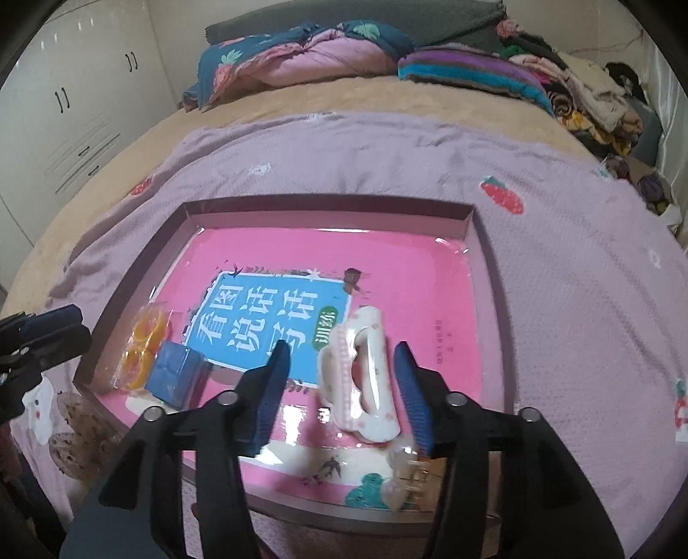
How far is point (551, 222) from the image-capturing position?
0.711ft

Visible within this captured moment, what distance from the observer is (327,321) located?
0.18 meters

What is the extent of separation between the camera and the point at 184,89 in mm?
1713

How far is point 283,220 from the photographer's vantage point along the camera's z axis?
0.25 m

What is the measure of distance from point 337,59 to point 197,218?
100.4cm

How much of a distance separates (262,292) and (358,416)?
0.406 feet

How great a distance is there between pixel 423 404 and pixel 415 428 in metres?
0.01

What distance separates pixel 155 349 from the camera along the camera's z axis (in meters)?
0.16

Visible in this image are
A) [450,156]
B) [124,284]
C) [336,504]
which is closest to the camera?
[336,504]

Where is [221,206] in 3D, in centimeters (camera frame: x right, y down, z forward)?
(-12.7, -8.1, 25.0)

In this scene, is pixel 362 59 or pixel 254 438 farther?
pixel 362 59

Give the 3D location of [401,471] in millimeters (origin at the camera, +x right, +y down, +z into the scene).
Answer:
(28, 87, 97)

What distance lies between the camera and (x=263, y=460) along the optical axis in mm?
126

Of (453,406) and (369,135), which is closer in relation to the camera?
(453,406)

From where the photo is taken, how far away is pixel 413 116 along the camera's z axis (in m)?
0.43

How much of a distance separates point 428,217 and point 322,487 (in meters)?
0.22

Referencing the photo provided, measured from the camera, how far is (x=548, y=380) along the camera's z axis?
128 millimetres
